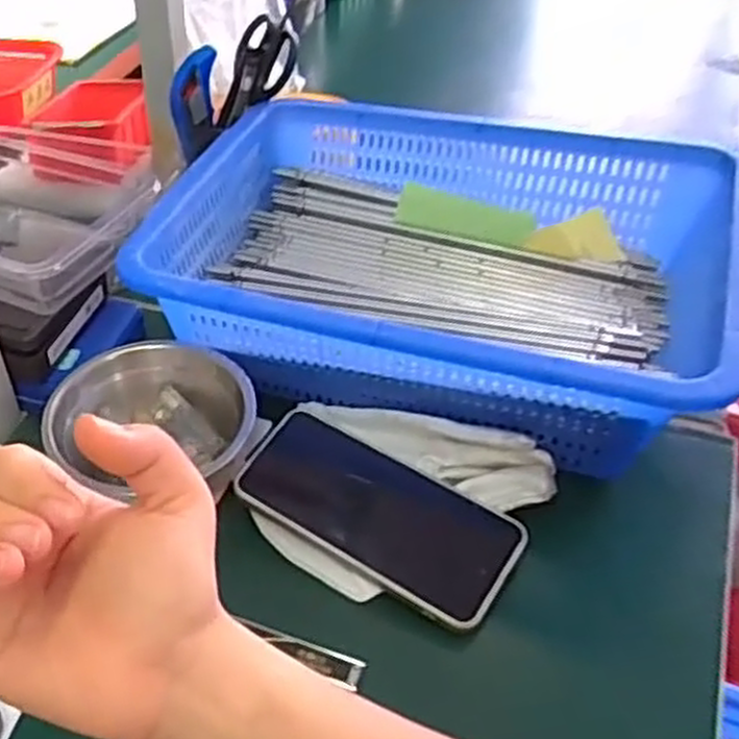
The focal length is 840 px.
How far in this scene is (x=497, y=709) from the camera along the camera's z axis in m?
0.45

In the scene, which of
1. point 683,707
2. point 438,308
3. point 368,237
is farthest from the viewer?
point 368,237

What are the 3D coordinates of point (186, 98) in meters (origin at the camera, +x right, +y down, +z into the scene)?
(-0.144, -0.206, 0.642)

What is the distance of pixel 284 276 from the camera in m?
0.59

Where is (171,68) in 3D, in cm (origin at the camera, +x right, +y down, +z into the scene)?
(-15.7, -23.2, 64.8)

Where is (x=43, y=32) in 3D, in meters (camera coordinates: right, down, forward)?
(-0.412, -0.423, 1.018)

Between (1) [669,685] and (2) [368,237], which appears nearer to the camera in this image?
(1) [669,685]

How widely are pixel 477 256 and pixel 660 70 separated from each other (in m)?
1.25

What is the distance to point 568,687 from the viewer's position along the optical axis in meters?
0.44

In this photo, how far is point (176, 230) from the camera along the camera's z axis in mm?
554

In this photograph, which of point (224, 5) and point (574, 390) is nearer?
point (574, 390)

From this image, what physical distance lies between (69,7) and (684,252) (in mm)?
843

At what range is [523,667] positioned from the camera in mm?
450

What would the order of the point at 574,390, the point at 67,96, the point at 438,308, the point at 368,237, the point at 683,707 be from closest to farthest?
1. the point at 683,707
2. the point at 574,390
3. the point at 438,308
4. the point at 368,237
5. the point at 67,96

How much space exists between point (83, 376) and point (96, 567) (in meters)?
0.25

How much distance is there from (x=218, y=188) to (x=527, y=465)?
0.934ft

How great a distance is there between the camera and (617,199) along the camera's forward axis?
652 millimetres

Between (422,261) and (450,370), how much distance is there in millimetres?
142

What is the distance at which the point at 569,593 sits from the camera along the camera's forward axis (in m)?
0.48

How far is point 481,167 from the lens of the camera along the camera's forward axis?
66.1 cm

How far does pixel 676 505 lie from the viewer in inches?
20.28

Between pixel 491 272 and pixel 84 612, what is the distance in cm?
41.7

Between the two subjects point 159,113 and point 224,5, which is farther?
point 224,5
